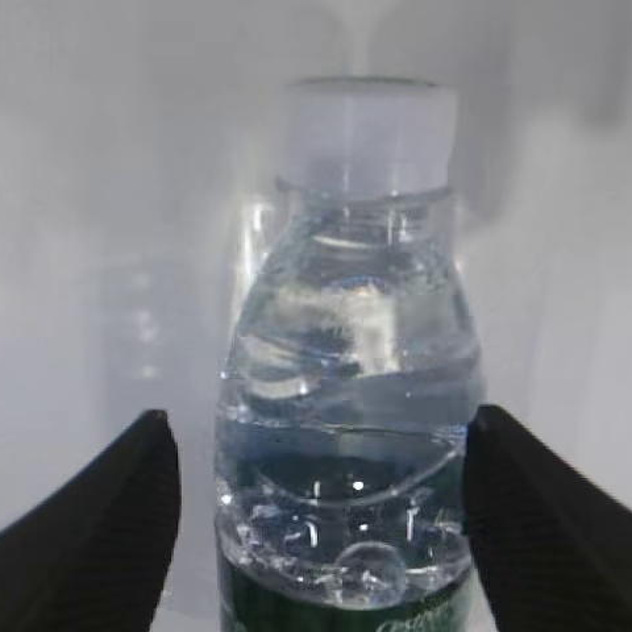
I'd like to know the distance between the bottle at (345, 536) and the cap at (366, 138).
approx. 8.2 cm
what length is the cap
approx. 3.8 cm
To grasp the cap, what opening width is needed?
approx. 2.6 cm
